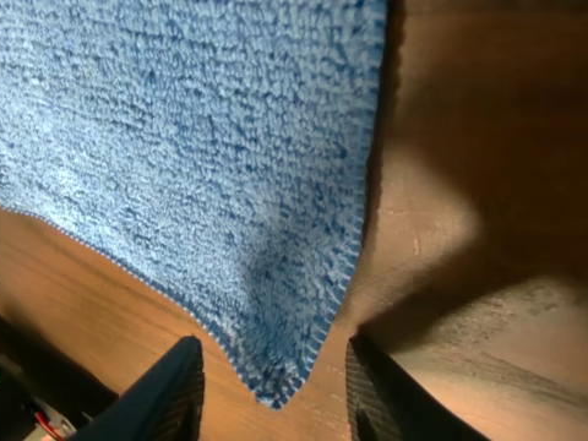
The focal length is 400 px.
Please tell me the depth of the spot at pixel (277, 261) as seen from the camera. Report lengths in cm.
The spot at pixel (277, 261) sits about 8.8 centimeters away.
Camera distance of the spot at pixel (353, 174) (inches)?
2.6 inches.
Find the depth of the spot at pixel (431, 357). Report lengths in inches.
The depth is 3.3 inches.
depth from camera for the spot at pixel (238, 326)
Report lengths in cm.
Around 10.6 centimeters.
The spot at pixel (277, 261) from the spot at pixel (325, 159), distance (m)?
0.029 meters or so.
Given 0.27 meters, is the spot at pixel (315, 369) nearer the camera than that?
yes
